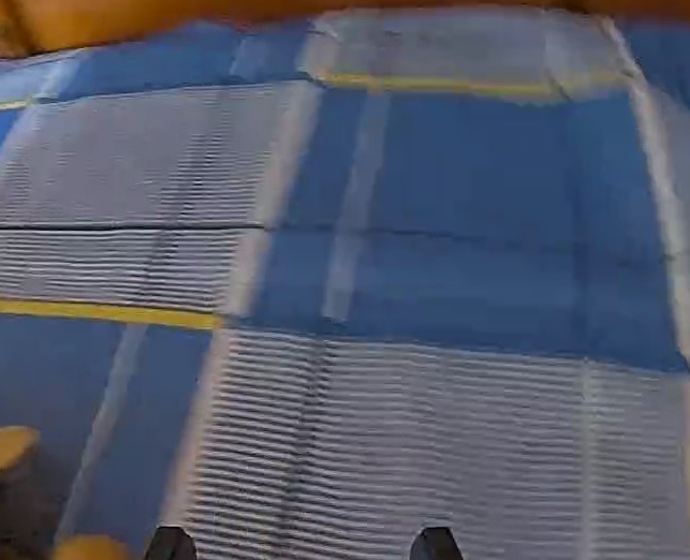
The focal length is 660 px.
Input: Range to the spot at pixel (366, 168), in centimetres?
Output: Roughly 28.9 centimetres
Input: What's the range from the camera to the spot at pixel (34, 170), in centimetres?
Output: Roughly 32.5 centimetres
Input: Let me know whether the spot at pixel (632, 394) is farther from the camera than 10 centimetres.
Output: Yes
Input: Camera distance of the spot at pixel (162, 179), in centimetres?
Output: Roughly 30.3 centimetres
